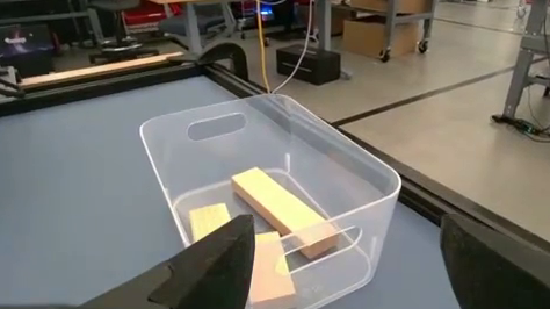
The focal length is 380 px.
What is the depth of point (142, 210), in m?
0.344
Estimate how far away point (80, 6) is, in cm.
341.7
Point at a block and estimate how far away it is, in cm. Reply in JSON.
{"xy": [274, 202], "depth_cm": 31.5}
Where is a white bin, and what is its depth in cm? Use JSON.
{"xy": [217, 139], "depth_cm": 36.0}
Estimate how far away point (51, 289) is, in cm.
26.6
